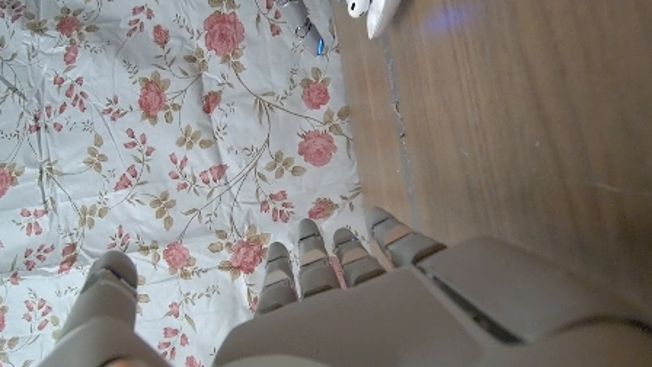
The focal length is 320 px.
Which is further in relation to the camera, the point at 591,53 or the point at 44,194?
the point at 44,194

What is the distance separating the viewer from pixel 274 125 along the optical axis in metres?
0.59

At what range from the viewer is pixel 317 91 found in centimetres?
59.3

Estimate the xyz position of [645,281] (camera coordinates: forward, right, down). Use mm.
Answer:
(101, 84, 25)

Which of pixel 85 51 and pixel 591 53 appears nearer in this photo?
pixel 591 53

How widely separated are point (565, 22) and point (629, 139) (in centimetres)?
3.9

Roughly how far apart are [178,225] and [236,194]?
121mm

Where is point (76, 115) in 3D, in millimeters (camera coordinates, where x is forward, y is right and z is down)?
(589, -501, -127)

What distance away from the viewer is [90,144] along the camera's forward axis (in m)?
0.58

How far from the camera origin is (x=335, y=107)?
1.925 ft

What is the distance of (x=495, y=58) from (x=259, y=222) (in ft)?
1.49

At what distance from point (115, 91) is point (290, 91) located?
1.137 feet

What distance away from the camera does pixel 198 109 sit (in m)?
0.59

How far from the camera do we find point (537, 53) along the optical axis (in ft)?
0.43

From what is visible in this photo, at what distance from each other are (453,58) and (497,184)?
0.07 meters

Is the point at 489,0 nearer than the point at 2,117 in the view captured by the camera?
Yes

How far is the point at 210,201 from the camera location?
0.56m

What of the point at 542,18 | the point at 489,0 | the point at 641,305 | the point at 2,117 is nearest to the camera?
the point at 641,305

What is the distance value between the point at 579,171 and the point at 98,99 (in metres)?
0.73

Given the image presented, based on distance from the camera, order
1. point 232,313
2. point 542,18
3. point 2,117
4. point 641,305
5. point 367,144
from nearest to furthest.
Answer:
point 641,305, point 542,18, point 367,144, point 232,313, point 2,117

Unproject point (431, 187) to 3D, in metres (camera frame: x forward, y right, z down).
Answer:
(0.245, 0.072, 0.003)

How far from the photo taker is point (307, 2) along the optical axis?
2.030ft

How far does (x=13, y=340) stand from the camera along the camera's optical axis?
513mm
